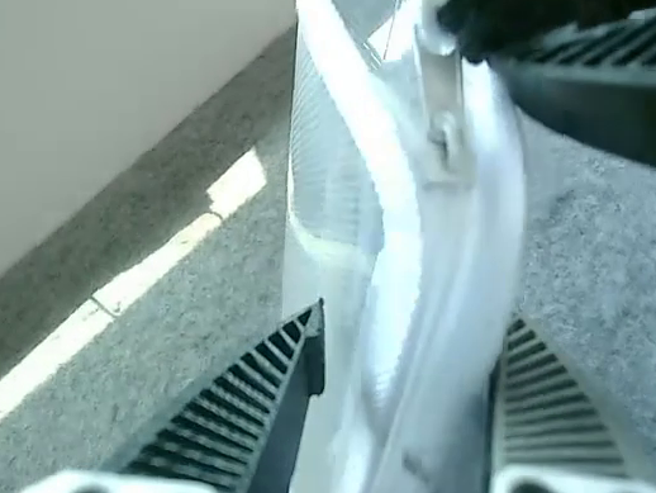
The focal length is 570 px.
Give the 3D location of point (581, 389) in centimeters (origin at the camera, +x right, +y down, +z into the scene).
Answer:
(4.2, 2.4, 9.4)

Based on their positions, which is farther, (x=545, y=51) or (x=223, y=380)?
(x=223, y=380)

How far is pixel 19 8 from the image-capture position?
0.387m

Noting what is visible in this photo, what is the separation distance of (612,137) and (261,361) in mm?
73

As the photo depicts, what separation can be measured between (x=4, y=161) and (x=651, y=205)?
16.60 inches

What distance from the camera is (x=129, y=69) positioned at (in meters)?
0.453

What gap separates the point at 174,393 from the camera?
0.320 metres

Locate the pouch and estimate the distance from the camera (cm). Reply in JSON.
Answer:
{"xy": [398, 347], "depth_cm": 9.9}

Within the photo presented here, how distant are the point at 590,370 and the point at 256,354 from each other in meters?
0.186

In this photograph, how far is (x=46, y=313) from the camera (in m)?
0.404

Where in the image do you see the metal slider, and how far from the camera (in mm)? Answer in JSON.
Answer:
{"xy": [442, 94], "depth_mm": 101}

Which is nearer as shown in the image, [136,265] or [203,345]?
[203,345]

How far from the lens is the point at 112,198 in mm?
465

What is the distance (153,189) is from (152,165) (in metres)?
0.032

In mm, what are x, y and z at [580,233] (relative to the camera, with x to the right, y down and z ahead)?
(128, -6, 288)

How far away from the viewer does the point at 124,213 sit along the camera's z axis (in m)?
0.446

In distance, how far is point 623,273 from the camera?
0.267 metres

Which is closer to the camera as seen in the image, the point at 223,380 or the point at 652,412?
the point at 223,380

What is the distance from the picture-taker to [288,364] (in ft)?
0.374
